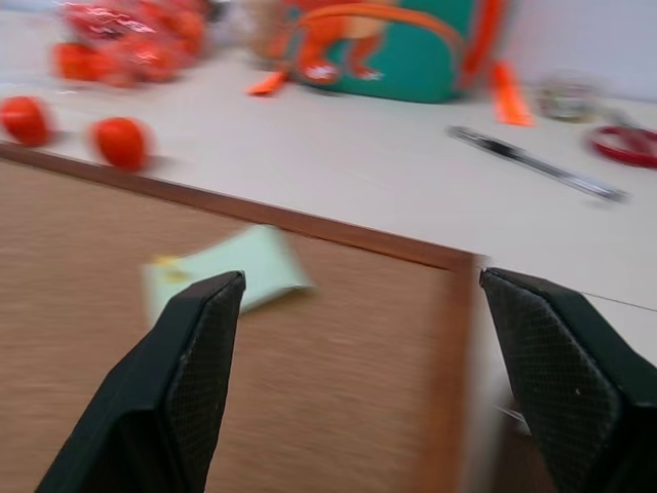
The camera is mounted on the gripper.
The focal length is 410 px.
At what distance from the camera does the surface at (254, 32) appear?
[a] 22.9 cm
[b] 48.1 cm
[b] 48.1 cm
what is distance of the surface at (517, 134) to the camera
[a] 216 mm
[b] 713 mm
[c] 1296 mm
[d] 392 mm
[d] 392 mm
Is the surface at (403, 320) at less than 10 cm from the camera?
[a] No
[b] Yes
[a] No
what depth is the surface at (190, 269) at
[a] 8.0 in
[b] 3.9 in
[a] 8.0 in
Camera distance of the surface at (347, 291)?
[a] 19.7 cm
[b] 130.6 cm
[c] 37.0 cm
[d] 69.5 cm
[a] 19.7 cm
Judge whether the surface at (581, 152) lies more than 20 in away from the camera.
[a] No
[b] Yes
[a] No
